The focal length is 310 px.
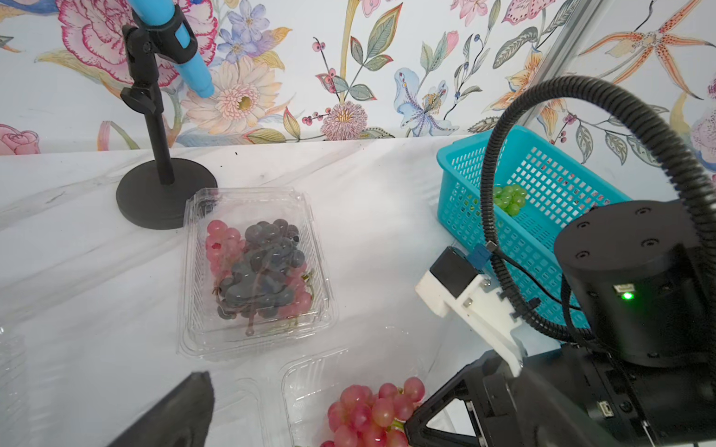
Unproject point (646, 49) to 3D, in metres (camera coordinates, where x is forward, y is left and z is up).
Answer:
(0.538, -0.521, 0.293)

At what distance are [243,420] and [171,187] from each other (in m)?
0.27

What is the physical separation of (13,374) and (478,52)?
734 mm

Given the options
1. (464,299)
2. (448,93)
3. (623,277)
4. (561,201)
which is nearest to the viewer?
(623,277)

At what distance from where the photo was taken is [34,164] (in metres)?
0.39

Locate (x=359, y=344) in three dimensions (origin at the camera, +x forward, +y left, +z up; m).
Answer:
(0.339, -0.002, -0.121)

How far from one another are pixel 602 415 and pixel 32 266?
47.8 centimetres

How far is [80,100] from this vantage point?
1.278 ft

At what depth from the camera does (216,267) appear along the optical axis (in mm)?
308

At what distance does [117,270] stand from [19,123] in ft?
0.76

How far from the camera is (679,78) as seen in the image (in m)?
0.51

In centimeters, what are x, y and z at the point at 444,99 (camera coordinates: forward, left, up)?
(63.2, -17.9, 24.0)

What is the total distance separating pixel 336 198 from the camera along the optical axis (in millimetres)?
476

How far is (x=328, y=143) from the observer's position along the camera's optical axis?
567mm

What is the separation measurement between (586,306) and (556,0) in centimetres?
65.5

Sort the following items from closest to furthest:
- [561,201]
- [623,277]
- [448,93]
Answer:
[623,277], [561,201], [448,93]

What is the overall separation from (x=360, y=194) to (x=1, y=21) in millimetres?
431

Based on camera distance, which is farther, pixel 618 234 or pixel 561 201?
pixel 561 201

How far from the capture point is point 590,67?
621 mm

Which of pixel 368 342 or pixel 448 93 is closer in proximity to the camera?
pixel 368 342

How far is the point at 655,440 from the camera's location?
156mm

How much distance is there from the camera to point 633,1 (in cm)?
54.3
